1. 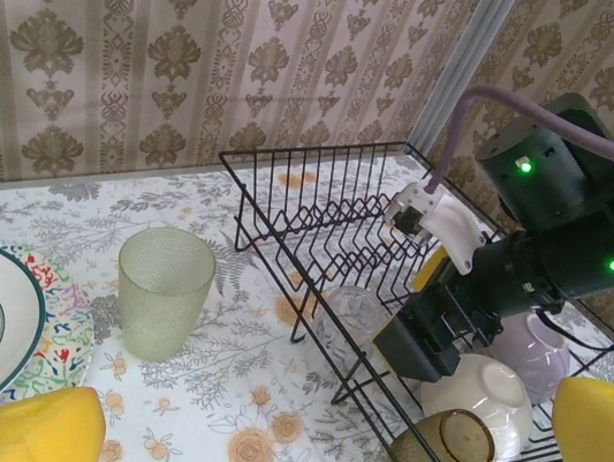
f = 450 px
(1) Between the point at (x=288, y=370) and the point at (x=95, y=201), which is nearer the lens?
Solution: The point at (x=288, y=370).
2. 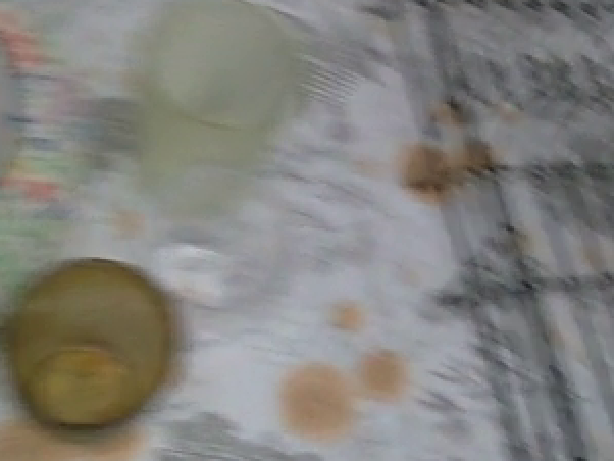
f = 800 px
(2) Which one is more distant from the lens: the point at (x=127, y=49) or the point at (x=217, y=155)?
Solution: The point at (x=127, y=49).
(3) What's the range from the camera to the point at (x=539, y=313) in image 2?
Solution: Around 49.6 cm.
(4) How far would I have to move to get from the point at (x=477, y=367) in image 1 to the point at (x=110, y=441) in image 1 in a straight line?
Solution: Around 34.0 cm.
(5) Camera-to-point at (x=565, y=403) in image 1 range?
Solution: Around 8.7 cm.
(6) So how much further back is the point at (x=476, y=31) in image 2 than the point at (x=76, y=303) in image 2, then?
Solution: Around 25.6 cm.
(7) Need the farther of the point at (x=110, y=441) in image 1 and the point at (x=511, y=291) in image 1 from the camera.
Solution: The point at (x=110, y=441) in image 1.
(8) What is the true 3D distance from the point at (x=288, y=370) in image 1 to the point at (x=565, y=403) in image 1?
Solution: Around 40.5 cm.
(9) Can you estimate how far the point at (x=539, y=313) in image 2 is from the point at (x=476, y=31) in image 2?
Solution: Around 22.7 cm.
